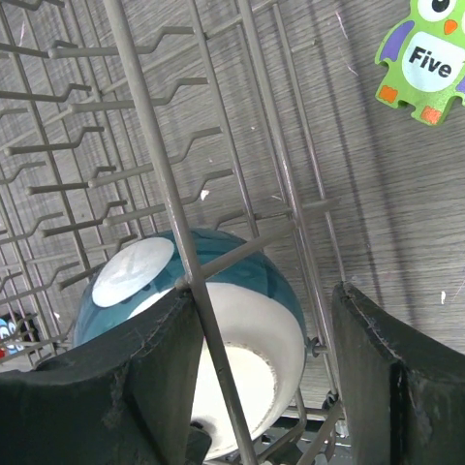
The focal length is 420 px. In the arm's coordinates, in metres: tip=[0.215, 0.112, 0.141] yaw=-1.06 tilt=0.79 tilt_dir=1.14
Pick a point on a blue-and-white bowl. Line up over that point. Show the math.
Blue-and-white bowl: at (257, 309)
Going straight down, the gripper lands at: (380, 219)
Gap right in the image ≈ -0.013 m
Gap up in the image ≈ -0.017 m
Image right, in the arm's axes = (cos(yaw), sin(yaw)) = (cos(-1.06), sin(-1.06)) = (0.489, -0.872)
Image up, in the arm's axes = (-sin(yaw), cos(yaw)) = (0.872, 0.489)
Move = gap right × image right + gap up × image up = -0.013 × (0.489, -0.872) + (-0.017) × (0.872, 0.489) = (-0.021, 0.003) m
Goal = tip + move = (0.215, 0.112) + (-0.021, 0.003) = (0.194, 0.115) m
Distance to move = √((-0.021)² + 0.003²) = 0.021 m
Lined up already (within 0.02 m)? 0.021 ≥ 0.02, so no
